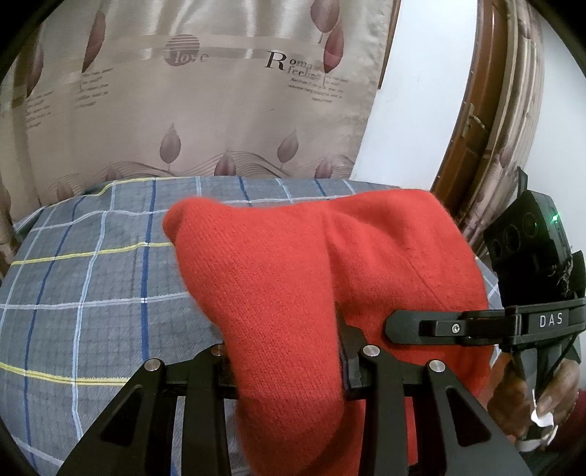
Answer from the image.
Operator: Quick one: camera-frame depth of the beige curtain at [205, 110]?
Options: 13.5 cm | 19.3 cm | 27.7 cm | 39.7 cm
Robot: 39.7 cm
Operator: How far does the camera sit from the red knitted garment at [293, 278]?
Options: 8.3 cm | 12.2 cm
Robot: 8.3 cm
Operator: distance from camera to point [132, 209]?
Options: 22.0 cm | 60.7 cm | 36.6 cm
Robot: 36.6 cm
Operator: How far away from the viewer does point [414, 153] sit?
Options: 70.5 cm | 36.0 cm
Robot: 70.5 cm
